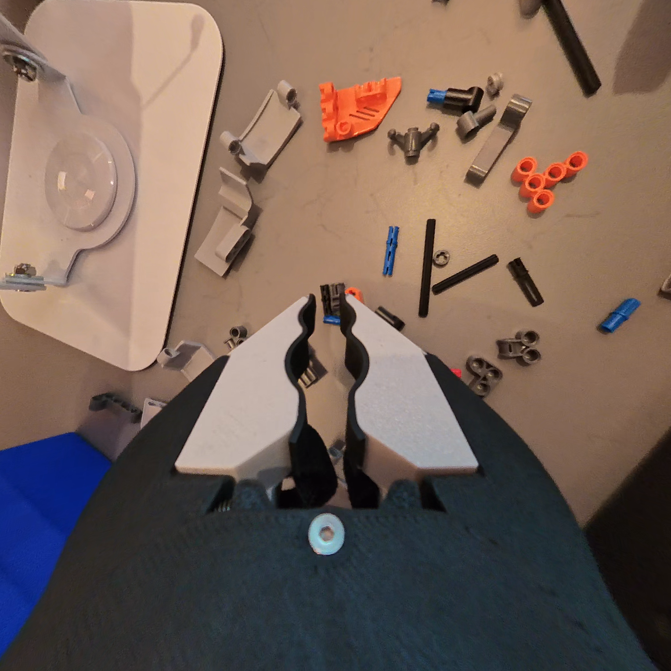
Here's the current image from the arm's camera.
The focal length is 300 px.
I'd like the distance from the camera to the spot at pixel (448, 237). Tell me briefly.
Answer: The depth is 146 millimeters.
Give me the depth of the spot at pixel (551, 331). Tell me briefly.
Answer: It's 138 millimeters away.
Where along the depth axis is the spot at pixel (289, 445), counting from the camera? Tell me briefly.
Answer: Roughly 69 millimeters from the viewpoint.
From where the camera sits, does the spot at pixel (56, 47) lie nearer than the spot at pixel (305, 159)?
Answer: No
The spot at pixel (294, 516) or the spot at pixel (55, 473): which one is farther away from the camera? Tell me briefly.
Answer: I think the spot at pixel (55, 473).
